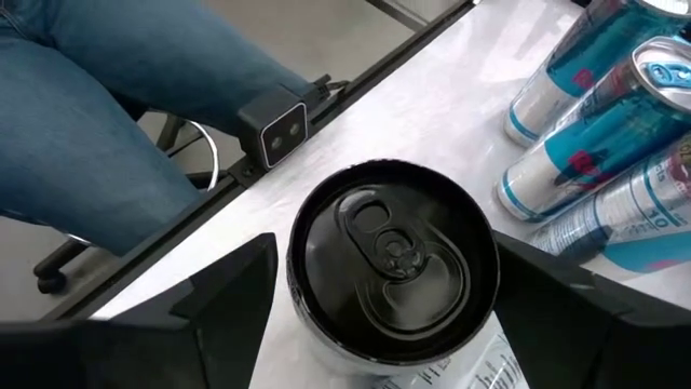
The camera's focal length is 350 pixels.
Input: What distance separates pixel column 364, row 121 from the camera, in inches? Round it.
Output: Pixel column 364, row 121 sits 12 inches from the camera.
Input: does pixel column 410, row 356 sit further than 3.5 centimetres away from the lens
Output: Yes.
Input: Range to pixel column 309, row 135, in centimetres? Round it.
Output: Pixel column 309, row 135 has a depth from the camera of 29 centimetres.
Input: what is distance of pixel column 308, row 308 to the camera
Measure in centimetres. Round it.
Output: The depth of pixel column 308, row 308 is 8 centimetres.
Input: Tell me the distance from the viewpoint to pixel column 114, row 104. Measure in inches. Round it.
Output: The distance from the camera to pixel column 114, row 104 is 18 inches.
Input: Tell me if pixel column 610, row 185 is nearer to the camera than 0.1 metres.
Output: No.
